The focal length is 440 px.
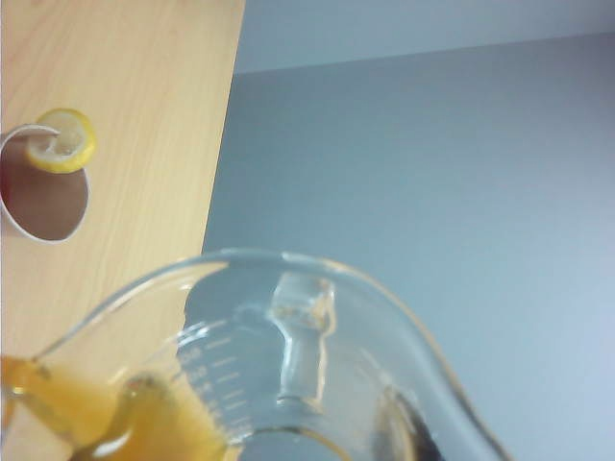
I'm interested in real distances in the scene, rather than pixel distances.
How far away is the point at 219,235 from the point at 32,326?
1.724m

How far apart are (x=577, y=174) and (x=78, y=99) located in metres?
1.892

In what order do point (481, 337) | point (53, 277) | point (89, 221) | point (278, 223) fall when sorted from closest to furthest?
point (53, 277) → point (89, 221) → point (481, 337) → point (278, 223)

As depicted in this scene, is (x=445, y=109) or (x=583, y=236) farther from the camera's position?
(x=445, y=109)

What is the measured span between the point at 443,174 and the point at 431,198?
135 mm

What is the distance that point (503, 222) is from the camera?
177.7cm

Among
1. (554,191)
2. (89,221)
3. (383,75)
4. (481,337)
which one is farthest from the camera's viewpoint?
(383,75)

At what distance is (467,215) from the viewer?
72.08 inches

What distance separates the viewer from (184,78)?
661 millimetres

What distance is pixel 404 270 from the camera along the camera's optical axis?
5.835 feet

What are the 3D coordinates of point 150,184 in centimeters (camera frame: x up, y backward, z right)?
(5.7, -56.0, -20.8)

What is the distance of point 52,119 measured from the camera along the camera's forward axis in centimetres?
29.0

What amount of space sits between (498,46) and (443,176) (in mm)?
823

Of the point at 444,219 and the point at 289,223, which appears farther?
the point at 289,223

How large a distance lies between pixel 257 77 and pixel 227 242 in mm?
1100

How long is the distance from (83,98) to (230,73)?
0.438 m

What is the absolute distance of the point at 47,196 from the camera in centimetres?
31.0

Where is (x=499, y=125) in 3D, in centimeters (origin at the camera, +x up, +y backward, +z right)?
(47.4, -200.1, 84.9)

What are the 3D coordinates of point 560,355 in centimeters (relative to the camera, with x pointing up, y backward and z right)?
(-43.1, -149.4, 84.2)

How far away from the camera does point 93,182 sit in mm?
456

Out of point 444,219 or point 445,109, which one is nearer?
point 444,219

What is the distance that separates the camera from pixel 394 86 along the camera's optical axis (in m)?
2.280

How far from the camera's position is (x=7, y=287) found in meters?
0.353
